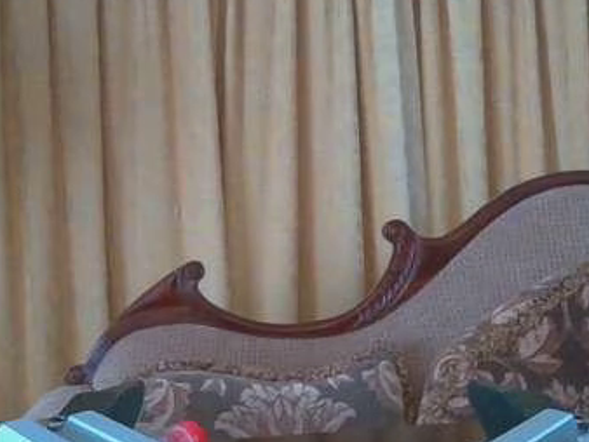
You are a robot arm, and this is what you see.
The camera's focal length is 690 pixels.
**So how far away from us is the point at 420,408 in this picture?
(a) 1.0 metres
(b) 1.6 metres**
(b)

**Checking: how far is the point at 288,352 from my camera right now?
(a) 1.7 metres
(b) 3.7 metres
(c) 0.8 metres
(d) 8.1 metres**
(a)

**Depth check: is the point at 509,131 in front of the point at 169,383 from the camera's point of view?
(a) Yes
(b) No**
(b)

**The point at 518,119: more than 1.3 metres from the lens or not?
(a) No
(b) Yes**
(b)

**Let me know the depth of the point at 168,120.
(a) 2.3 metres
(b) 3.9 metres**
(a)

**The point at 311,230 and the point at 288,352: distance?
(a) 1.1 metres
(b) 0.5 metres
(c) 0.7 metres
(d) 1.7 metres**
(c)

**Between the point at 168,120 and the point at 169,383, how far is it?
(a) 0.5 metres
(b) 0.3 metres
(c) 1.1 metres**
(c)

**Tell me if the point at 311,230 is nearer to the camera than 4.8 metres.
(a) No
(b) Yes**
(b)

